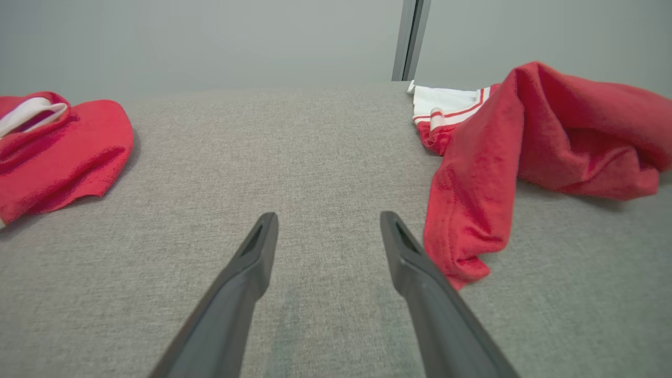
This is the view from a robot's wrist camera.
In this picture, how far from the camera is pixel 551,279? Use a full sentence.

The distance from the camera to pixel 551,279 is 14.2 centimetres.

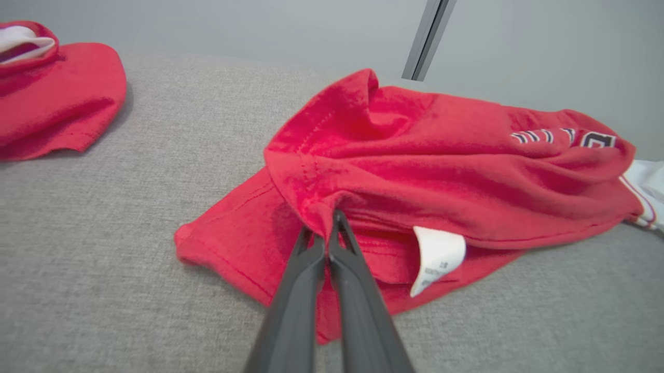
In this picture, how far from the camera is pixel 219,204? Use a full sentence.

The distance from the camera to pixel 219,204 is 13.8 centimetres.

